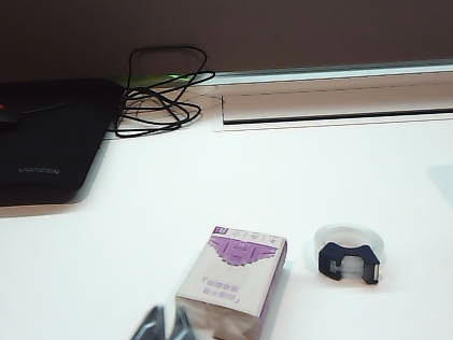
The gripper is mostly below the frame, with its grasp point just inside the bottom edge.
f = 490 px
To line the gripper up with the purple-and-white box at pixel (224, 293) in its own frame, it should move 1.3 cm right and 14.9 cm down.
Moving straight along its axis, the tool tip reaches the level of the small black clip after 19.2 cm.
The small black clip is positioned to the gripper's right.
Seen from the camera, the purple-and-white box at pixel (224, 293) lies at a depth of 29.4 cm.
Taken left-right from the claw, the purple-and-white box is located 1.3 cm right.
